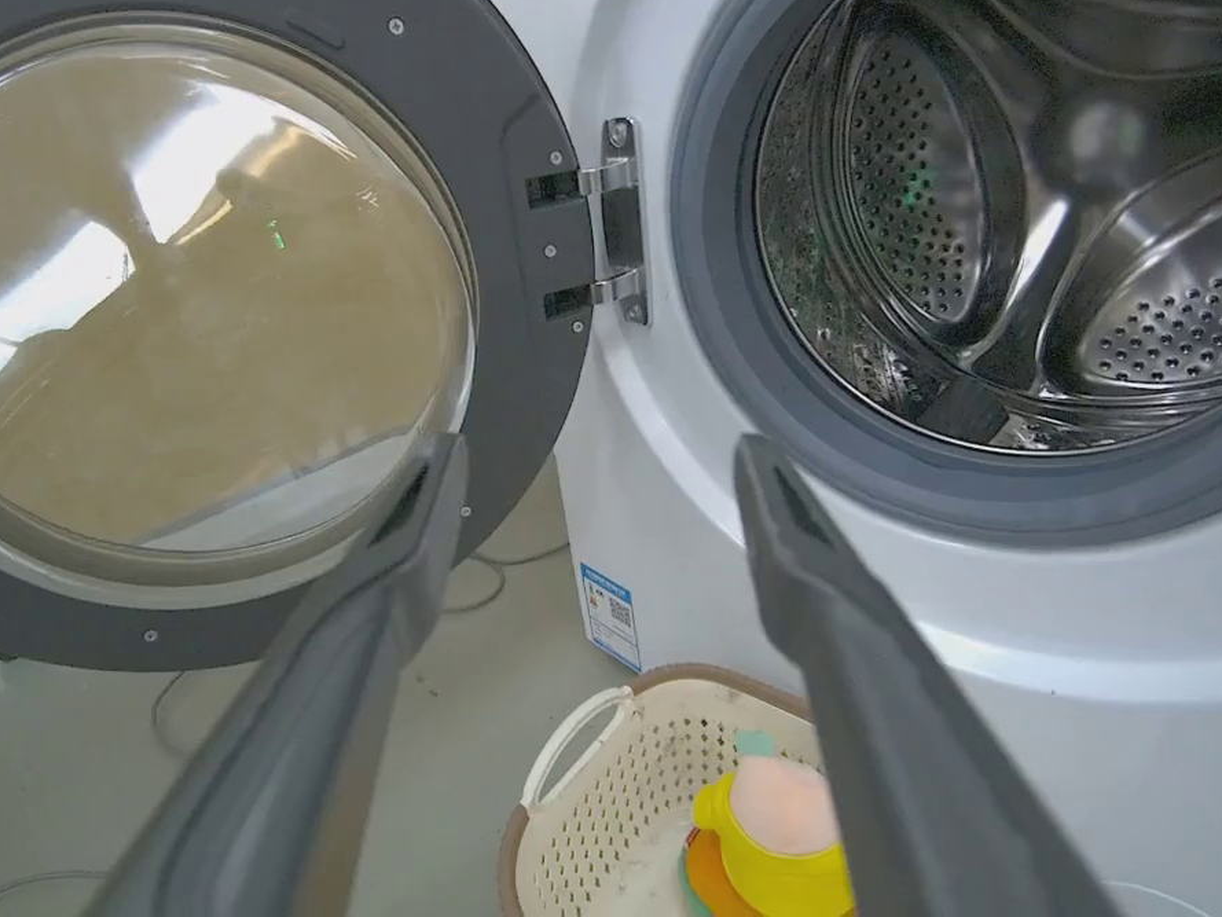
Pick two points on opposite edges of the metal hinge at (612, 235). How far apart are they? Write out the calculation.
Real span ≈ 12.1 cm
Endpoints: (605, 122), (617, 304)
Apparent span = √((617 − 605)² + (304 − 122)²) = 182 px
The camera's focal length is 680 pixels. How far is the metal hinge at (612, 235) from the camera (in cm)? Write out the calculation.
Distance = focal length × real span ÷ apparent span = 680 × 12.1 ÷ 182 = 45.2 cm
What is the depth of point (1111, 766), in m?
0.354
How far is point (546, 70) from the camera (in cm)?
44.5
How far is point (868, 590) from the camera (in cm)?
7.9
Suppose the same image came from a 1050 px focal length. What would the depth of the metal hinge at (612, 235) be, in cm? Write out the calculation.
Distance = focal length × real span ÷ apparent span = 1050 × 12.1 ÷ 182 = 69.8 cm
